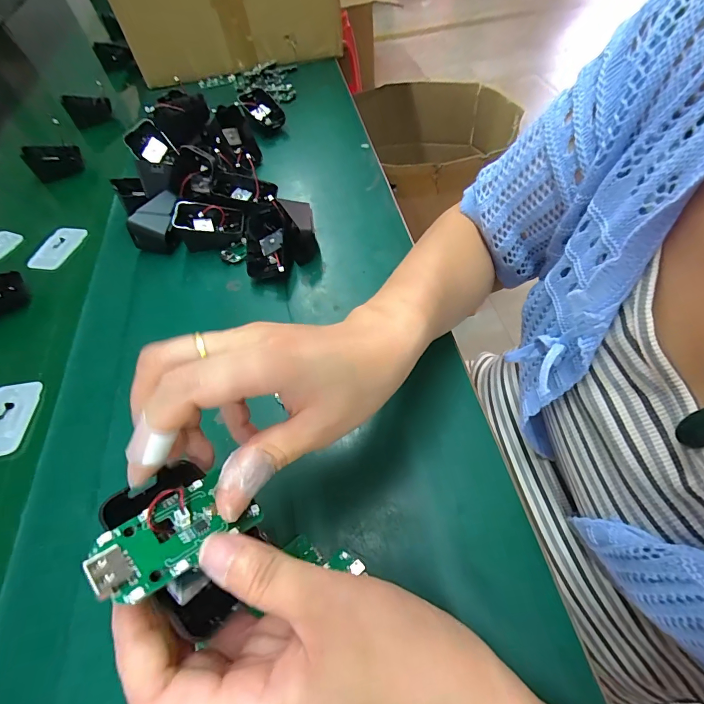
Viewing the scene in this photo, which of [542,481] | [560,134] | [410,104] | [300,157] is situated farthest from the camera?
[410,104]

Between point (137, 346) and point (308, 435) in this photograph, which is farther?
point (137, 346)

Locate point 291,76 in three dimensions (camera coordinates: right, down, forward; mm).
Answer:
(-106, -482, 659)

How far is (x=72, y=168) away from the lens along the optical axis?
541 millimetres

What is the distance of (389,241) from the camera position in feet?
1.35

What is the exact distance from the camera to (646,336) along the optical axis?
7.31 inches

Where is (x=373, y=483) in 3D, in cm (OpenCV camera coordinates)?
(1.5, 9.3, 26.5)

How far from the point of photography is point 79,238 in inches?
18.02

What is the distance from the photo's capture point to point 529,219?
26.1 cm

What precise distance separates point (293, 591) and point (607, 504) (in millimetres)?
185

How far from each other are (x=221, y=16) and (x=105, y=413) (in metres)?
0.64

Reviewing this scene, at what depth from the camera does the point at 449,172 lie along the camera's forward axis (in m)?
0.80

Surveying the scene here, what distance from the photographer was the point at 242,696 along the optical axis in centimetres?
12.0

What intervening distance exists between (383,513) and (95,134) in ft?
2.51

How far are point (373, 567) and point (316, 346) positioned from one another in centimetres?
15.2

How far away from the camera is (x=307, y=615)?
5.02 inches

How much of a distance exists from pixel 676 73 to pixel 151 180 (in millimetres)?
447

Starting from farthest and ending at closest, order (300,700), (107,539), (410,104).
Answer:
(410,104), (107,539), (300,700)

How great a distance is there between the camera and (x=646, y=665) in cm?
27.5

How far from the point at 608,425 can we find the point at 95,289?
1.566 ft

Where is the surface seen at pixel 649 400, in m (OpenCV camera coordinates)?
(0.154, 0.025, 0.195)

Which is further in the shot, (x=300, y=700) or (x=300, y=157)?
(x=300, y=157)

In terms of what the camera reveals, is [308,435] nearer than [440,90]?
Yes
